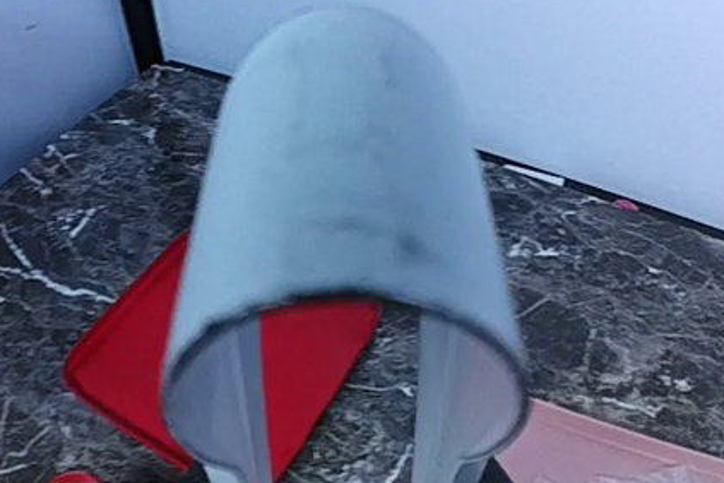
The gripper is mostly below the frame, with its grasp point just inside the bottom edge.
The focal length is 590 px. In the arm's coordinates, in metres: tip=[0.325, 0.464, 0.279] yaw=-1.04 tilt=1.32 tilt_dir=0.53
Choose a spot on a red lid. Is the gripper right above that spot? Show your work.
Red lid: at (314, 348)
Going straight down, the gripper lands: below the image
Error right in the image ≈ -0.027 m
Error up in the image ≈ 0.192 m
Image right, in the arm's axes = (cos(yaw), sin(yaw)) = (cos(-1.04), sin(-1.04)) = (0.506, -0.862)
Image up, in the arm's axes = (-sin(yaw), cos(yaw)) = (0.862, 0.506)
Move = error right × image right + error up × image up = -0.027 × (0.506, -0.862) + 0.192 × (0.862, 0.506) = (0.152, 0.120) m
New position = tip + move = (0.325, 0.464) + (0.152, 0.120) = (0.477, 0.584) m
Distance to move = √(0.152² + 0.120²) = 0.194 m
Lined up (within 0.02 m)? 0.194 ≥ 0.02, so no
